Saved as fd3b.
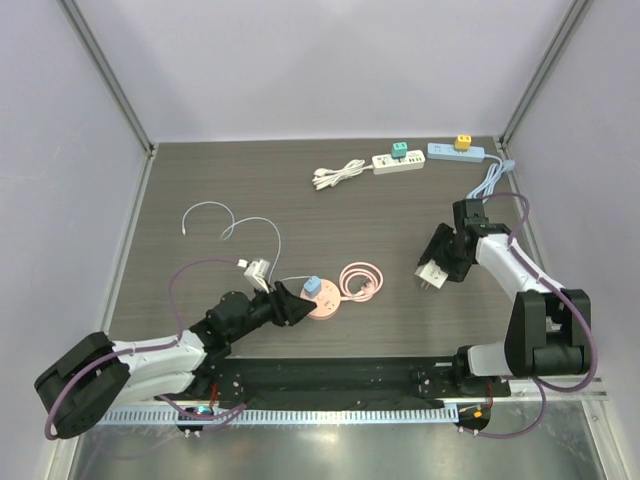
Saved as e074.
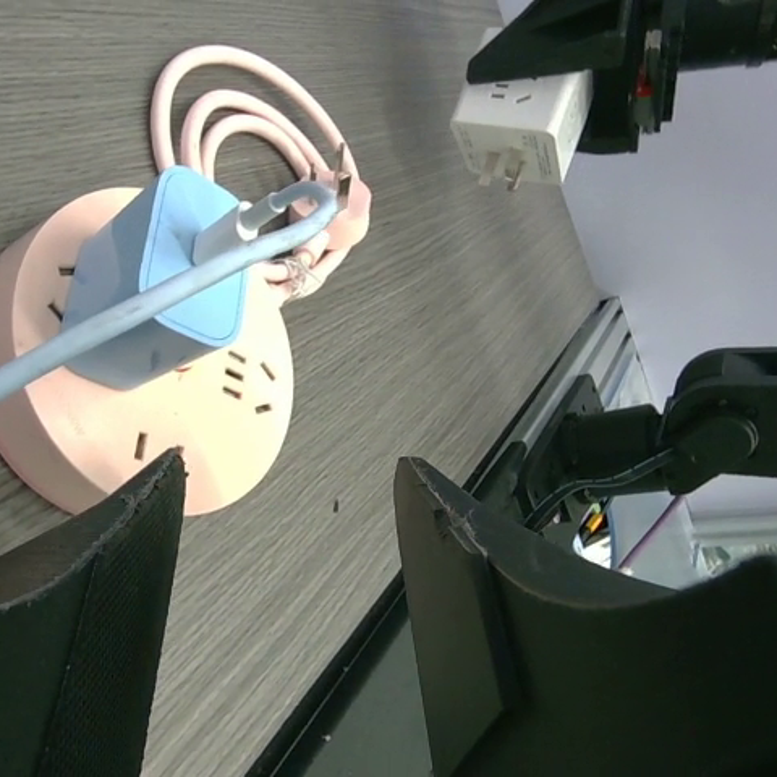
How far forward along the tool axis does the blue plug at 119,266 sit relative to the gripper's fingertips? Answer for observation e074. Something like 3 cm.
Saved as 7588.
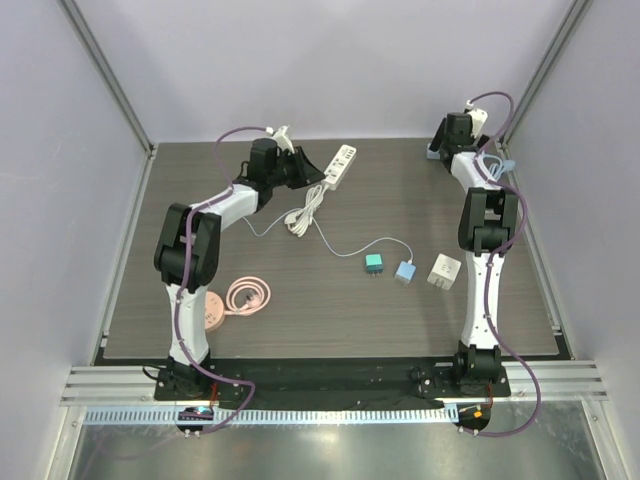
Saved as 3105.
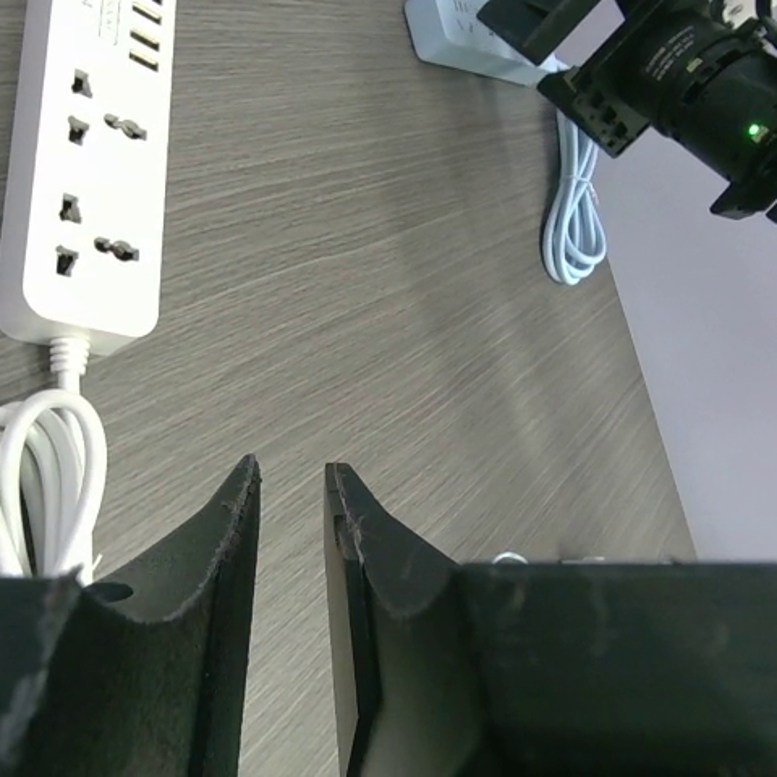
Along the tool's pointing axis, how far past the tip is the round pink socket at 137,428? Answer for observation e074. Around 2 cm to go.
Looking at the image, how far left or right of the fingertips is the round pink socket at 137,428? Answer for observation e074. 4 cm left, approximately.
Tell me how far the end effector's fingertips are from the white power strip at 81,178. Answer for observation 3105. Around 14 cm, I'd say.
